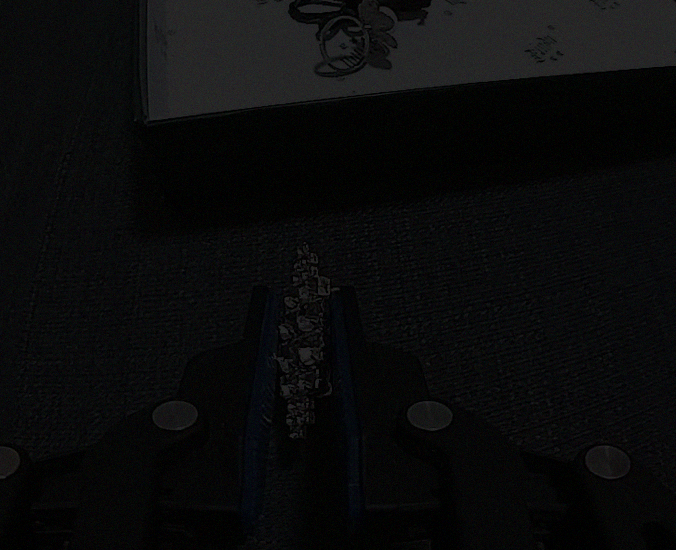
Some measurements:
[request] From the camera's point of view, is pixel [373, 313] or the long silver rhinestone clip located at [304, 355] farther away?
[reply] Pixel [373, 313].
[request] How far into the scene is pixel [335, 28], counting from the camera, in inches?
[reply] 7.6 inches.
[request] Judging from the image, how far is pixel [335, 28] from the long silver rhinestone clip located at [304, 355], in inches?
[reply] 5.0 inches.
